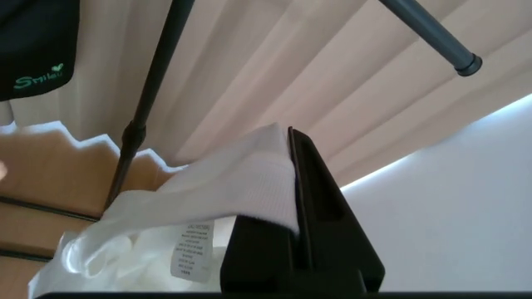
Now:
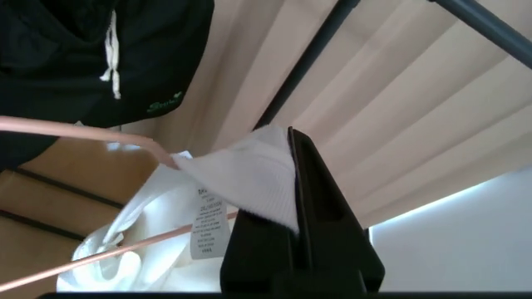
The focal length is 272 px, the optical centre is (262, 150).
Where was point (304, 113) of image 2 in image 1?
[229, 89]
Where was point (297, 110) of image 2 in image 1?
[221, 86]
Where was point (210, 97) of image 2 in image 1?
[121, 71]
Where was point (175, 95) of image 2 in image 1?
[55, 68]
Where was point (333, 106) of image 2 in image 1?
[259, 82]
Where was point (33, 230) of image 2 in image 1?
out of view
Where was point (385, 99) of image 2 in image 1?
[311, 74]
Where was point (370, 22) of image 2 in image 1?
out of view
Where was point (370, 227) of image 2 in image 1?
hidden
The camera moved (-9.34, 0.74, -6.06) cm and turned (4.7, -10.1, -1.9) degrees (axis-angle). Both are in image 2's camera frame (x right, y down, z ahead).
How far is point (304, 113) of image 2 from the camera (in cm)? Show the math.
Match in image 1: (229, 89)
Lens distortion: small
Corrected for the turn = (229, 89) rotated by (-4.7, 10.1, 1.9) degrees = (279, 112)
Parallax in x = 279 - 304 = -25 px
Pixels from centre = 279 - 262 = 17 px
Depth = (focal length * move right - pixels from centre * move ahead) / parallax = (272 * (-9.34) - 17 * (-6.06)) / (-25) = (-2540.48 - (-103.02)) / (-25) = -2437.46 / (-25) = 97.5 cm
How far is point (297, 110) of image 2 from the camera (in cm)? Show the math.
Match in image 1: (221, 86)
Lens distortion: small
Corrected for the turn = (221, 86) rotated by (-4.7, 10.1, 1.9) degrees = (271, 109)
Parallax in x = 271 - 297 = -26 px
Pixels from centre = 271 - 262 = 9 px
Depth = (focal length * move right - pixels from centre * move ahead) / parallax = (272 * (-9.34) - 9 * (-6.06)) / (-26) = (-2540.48 - (-54.54)) / (-26) = -2485.94 / (-26) = 95.6 cm
